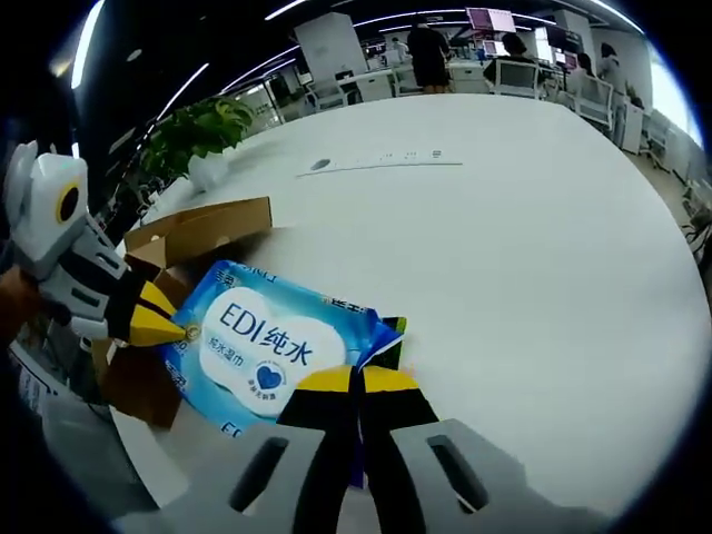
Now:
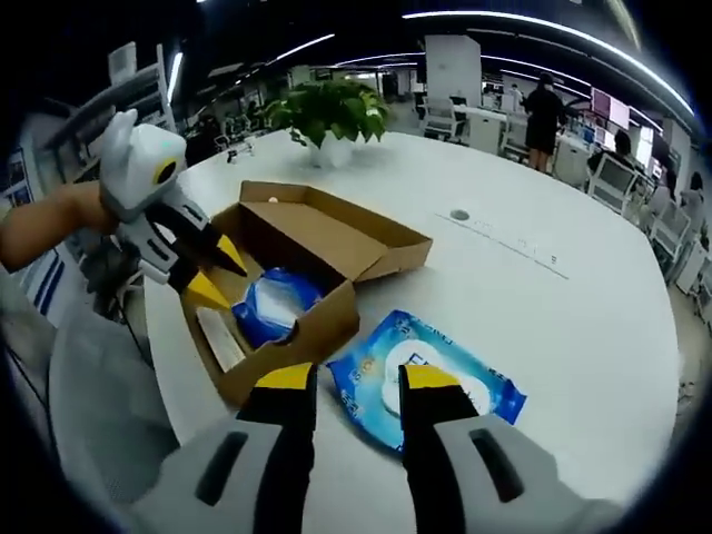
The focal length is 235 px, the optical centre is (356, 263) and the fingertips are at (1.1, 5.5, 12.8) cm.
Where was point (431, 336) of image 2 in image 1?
[254, 279]
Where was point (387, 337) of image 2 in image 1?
[211, 295]
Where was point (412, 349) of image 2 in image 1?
[230, 300]
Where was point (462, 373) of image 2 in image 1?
[293, 314]
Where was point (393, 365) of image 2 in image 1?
[209, 324]
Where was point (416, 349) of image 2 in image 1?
[235, 299]
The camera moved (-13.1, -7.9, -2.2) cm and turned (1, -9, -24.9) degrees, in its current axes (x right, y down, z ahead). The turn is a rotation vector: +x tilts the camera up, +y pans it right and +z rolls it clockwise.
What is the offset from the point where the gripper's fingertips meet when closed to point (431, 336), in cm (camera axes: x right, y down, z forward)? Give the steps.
In image 1: (254, 279)
Lens distortion: too large to triangulate
Depth ~ 21.6 cm
Right of the camera ~ 7.3 cm
Down from the camera ~ 7.3 cm
From the fingertips = (right, down, depth) - fingertips = (7.3, 7.3, 21.6) - (1.1, 5.5, 12.8) = (6.2, 1.8, 8.8) cm
Is that point where the fingertips would close? no
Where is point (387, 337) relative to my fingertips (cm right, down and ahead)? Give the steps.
In image 1: (211, 295)
Lens distortion: too large to triangulate
Depth ~ 22.3 cm
Right of the camera ~ 3.1 cm
Down from the camera ~ 7.4 cm
From the fingertips = (right, down, depth) - fingertips = (3.1, 7.4, 22.3) - (1.1, 5.5, 12.8) = (2.0, 1.9, 9.5) cm
Is that point where the fingertips would close? no
